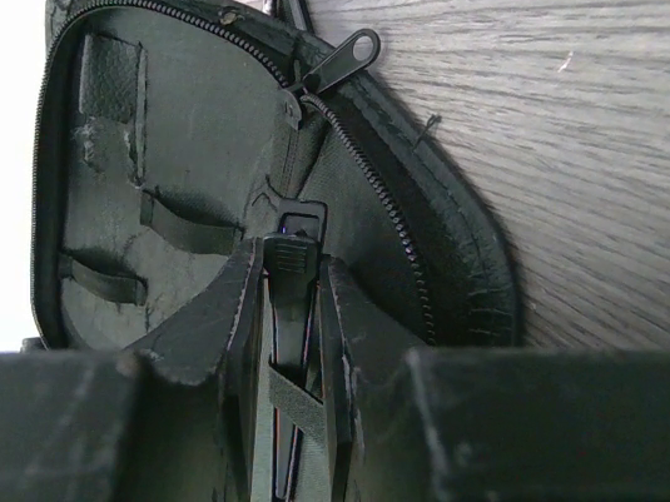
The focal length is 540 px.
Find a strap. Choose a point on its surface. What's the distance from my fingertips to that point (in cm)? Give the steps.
Where the fingertips would meet: pixel (297, 264), depth ≈ 14.9 cm
Strap: pixel (119, 288), depth ≈ 23.2 cm
Ahead = object depth - fingertip depth = 23.2 - 14.9 = 8.3 cm
Right of the fingertips ≈ -7.8 cm
Down from the fingertips ≈ 2.0 cm
Straight-line distance = sqrt(ahead^2 + right^2 + down^2) = sqrt(8.3^2 + (-7.8)^2 + 2.0^2) = 11.6 cm
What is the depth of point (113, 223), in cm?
22.4
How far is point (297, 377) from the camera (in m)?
0.146
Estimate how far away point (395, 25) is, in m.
0.136
